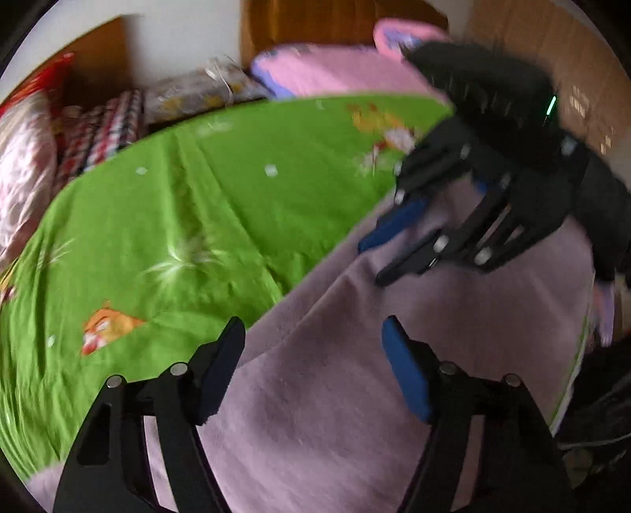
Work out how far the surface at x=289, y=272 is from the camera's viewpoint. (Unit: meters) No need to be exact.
0.18 meters
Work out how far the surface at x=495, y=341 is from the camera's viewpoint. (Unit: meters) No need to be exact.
0.17 meters
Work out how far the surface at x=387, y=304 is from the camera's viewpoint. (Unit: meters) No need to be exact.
0.16 meters
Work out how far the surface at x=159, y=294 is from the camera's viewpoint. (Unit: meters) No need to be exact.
0.16 meters
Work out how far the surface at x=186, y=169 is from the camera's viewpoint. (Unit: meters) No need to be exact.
0.23 meters
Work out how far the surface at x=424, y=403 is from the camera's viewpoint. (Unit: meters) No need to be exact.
0.06 meters
